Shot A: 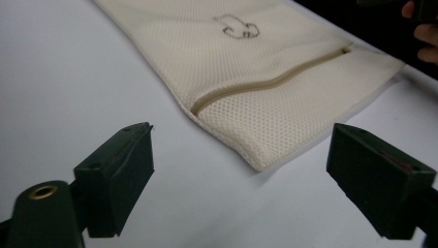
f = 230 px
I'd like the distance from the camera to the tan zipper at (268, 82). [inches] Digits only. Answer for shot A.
9.5
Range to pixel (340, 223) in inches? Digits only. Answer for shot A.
6.4
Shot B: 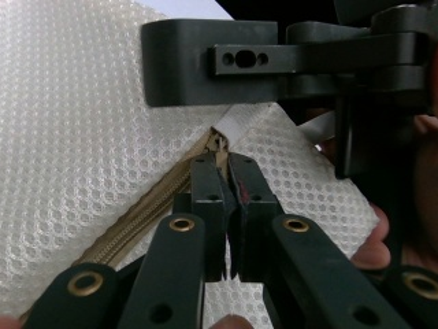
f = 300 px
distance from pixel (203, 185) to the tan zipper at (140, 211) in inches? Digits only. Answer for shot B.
1.8
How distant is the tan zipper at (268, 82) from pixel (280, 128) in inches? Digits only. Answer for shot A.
2.5
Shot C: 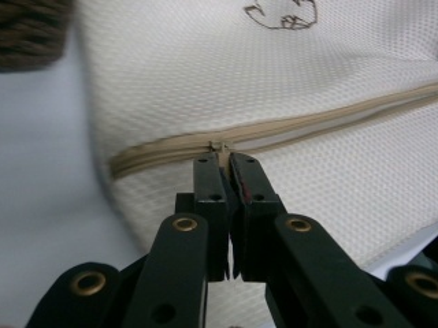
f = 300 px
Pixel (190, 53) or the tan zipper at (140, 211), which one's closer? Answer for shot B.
pixel (190, 53)
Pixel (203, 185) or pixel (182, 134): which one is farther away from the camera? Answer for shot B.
pixel (182, 134)
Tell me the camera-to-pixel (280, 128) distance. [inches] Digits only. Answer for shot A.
7.8
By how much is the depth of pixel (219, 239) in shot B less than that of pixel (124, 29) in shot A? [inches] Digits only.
7.2
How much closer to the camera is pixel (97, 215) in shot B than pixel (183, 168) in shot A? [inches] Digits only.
1.7
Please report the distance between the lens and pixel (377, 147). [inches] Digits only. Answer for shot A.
2.9
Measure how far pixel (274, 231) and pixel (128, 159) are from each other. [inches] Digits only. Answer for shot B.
3.4
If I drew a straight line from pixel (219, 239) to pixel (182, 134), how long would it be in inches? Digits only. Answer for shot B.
2.9
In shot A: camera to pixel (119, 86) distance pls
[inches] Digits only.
8.2
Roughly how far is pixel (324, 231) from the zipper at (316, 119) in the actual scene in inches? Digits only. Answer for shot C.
4.2
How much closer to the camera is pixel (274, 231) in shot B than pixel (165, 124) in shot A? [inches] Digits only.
4.7
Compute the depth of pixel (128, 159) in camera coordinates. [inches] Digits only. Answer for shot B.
5.3
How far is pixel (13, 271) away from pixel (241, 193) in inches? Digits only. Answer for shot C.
2.9
